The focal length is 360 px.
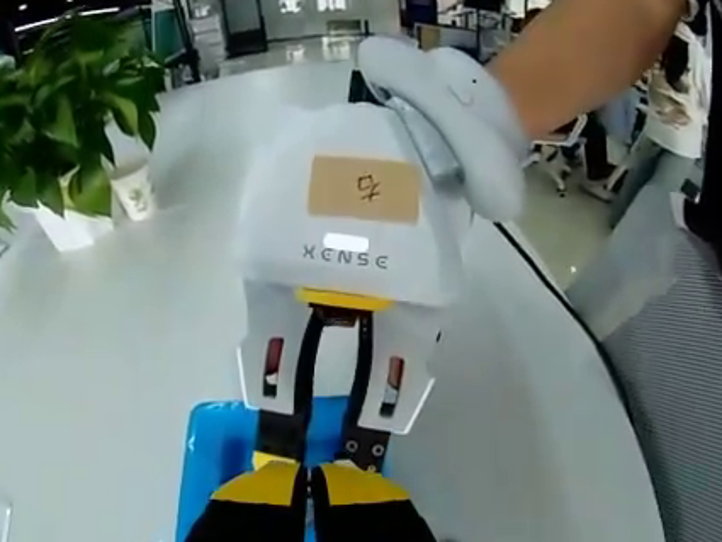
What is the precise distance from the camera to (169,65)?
1216mm

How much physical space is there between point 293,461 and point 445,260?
0.117 m

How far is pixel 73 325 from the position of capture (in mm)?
312

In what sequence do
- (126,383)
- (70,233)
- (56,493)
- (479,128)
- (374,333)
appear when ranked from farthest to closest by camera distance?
(70,233)
(126,383)
(56,493)
(374,333)
(479,128)

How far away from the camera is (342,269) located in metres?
0.080

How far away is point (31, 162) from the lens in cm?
26.9

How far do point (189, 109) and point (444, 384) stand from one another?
1076 mm

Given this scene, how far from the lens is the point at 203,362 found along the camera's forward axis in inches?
11.32

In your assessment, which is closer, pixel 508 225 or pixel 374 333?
pixel 374 333

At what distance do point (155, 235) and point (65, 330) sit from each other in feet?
0.605

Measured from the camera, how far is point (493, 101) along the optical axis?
76 millimetres

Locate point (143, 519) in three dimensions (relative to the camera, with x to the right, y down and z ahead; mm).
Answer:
(-152, 180, 177)

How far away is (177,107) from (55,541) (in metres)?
1.203

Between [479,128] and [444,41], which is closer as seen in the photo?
[479,128]

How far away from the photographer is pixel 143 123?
0.411 meters

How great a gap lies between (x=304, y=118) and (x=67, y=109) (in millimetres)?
342

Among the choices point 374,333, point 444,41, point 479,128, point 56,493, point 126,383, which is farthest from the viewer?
point 444,41

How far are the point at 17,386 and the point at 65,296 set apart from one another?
0.470 feet

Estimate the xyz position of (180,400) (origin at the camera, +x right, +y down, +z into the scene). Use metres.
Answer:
(-0.149, 0.107, 0.258)

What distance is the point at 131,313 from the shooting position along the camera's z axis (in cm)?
32.8

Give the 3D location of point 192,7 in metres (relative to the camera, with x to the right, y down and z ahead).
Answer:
(-2.364, -4.208, 3.999)

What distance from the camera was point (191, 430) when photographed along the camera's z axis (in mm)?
188

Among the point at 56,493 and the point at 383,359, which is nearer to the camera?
the point at 383,359
